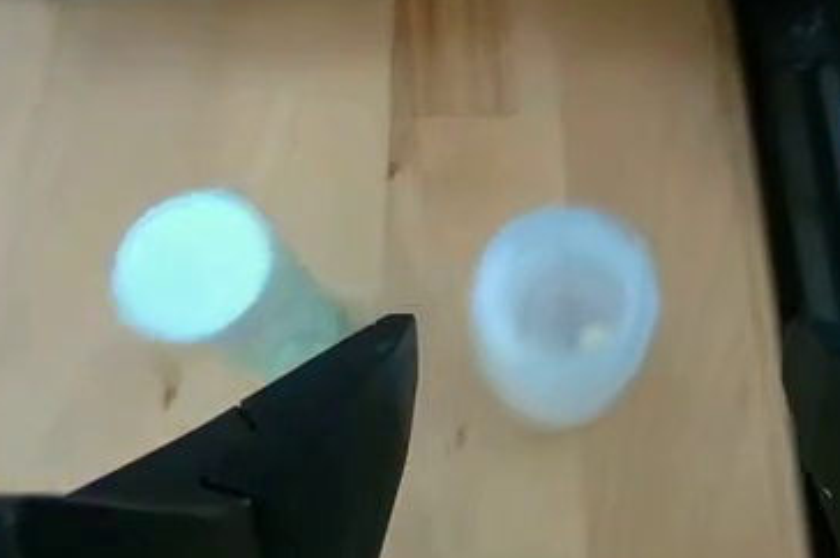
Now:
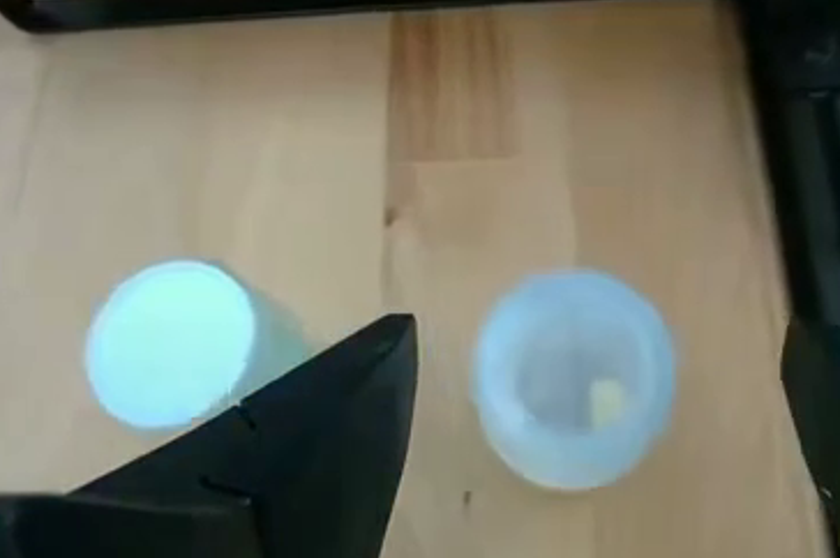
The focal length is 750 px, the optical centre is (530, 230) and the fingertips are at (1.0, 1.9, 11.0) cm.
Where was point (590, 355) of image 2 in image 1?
[580, 292]
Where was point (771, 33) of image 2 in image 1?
[758, 4]
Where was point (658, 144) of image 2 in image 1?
[649, 110]
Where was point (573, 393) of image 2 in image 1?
[564, 327]
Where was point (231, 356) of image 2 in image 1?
[248, 278]
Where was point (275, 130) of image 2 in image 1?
[283, 88]
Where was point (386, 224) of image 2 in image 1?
[389, 177]
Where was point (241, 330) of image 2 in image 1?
[257, 255]
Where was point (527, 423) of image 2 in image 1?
[520, 357]
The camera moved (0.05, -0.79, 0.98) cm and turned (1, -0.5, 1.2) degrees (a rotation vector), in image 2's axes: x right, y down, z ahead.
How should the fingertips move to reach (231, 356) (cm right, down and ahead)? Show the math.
Match in image 1: (248, 278)
Lens distortion: small
Corrected for the turn = (248, 278) rotated by (-1, 0.5, -1.2) degrees = (256, 297)
Parallax in y = 297 - 356 = -59 px
Pixels from centre = 297 - 230 = 67 px
Depth = (focal length * move down - pixels from centre * move ahead) / parallax = (750 * (-0.79) - 67 * 0.98) / (-59) = (-592.5 - 65.66) / (-59) = -658.16 / (-59) = 11.2 cm
Right of the camera = (x - centre x) * depth / focal length = (231 - 530) * 11.2 / 750 = -4.5 cm
Down from the camera = (y - centre y) * depth / focal length = (356 - 230) * 11.2 / 750 = 1.9 cm
From the fingertips = (right, down, depth) - fingertips = (-4.5, 1.9, 11.2) - (1.0, 1.9, 11.0) = (-5.5, 0.0, 0.2) cm
Would closing now pinch that exact spot? no
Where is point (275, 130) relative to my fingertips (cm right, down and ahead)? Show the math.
Match in image 1: (283, 88)
Lens distortion: small
Corrected for the turn = (283, 88) rotated by (-1, 0.5, -1.2) degrees = (288, 107)
Parallax in y = 107 - 130 = -23 px
Pixels from centre = 107 - 230 = -123 px
Depth = (focal length * move down - pixels from centre * move ahead) / parallax = (750 * (-0.79) - (-123) * 0.98) / (-23) = (-592.5 - (-120.54)) / (-23) = -471.96 / (-23) = 20.5 cm
Right of the camera = (x - centre x) * depth / focal length = (275 - 530) * 20.5 / 750 = -7.0 cm
Down from the camera = (y - centre y) * depth / focal length = (130 - 230) * 20.5 / 750 = -2.7 cm
From the fingertips = (right, down, depth) - fingertips = (-7.0, -2.7, 20.5) - (1.0, 1.9, 11.0) = (-8.0, -4.6, 9.5) cm
Would closing now pinch that exact spot? no
